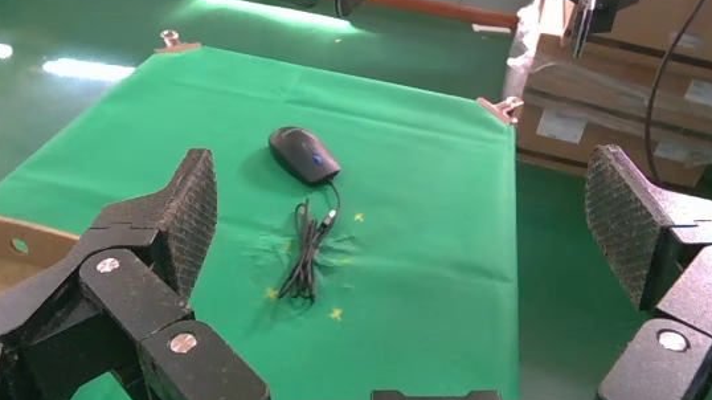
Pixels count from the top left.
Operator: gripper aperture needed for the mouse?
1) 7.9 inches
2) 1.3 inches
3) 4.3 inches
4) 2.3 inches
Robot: 4
